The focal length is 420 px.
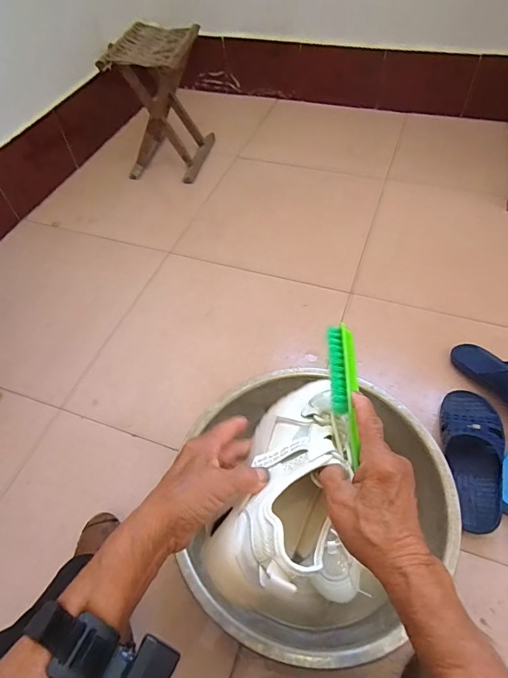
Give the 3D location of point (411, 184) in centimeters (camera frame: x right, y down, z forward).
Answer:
(47.9, -47.0, 126.8)

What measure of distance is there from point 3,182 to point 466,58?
4.751 feet

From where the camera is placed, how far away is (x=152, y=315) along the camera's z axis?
1007 millimetres

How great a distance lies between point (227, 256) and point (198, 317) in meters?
0.21

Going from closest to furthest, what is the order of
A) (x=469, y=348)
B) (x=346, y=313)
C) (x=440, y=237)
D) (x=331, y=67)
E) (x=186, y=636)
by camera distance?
(x=186, y=636) < (x=469, y=348) < (x=346, y=313) < (x=440, y=237) < (x=331, y=67)

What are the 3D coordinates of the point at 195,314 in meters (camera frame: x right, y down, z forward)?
(-0.138, -0.058, 0.979)

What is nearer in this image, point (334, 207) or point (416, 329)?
point (416, 329)

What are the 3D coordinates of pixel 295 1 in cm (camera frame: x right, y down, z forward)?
(13.7, -110.4, 136.6)

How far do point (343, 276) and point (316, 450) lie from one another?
0.74 metres

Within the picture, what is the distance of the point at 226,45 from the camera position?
151.8cm

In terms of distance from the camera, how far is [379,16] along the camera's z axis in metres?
1.33

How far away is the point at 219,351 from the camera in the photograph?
0.90 meters

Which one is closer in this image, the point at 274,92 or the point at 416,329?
the point at 416,329

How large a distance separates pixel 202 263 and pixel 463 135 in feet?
3.17

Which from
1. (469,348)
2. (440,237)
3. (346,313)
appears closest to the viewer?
(469,348)

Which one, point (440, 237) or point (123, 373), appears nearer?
point (123, 373)

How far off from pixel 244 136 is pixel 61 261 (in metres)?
0.75

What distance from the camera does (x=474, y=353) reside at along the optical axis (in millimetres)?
823

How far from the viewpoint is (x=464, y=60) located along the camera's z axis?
4.334 feet

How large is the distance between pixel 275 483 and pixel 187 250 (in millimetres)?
884

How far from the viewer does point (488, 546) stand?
670 mm

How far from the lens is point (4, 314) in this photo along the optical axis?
1060 mm

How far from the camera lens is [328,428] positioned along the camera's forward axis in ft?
1.27
